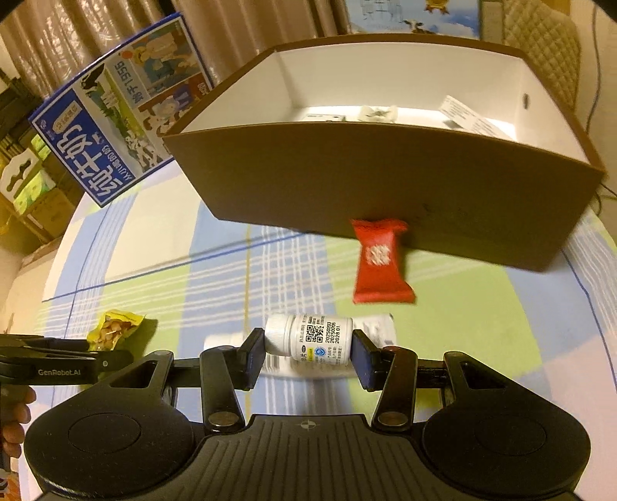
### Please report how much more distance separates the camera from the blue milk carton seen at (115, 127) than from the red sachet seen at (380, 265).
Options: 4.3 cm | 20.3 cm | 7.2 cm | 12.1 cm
12.1 cm

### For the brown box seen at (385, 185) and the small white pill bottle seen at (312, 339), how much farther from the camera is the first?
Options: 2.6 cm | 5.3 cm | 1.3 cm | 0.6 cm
5.3 cm

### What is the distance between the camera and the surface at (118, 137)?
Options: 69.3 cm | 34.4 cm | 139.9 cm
34.4 cm

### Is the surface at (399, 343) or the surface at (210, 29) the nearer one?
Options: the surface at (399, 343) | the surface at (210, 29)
the surface at (399, 343)

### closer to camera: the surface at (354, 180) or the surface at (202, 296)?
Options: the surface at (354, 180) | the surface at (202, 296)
the surface at (354, 180)

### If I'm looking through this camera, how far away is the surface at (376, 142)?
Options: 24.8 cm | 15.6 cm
15.6 cm

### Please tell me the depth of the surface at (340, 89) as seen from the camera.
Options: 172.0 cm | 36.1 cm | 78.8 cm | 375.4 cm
36.1 cm

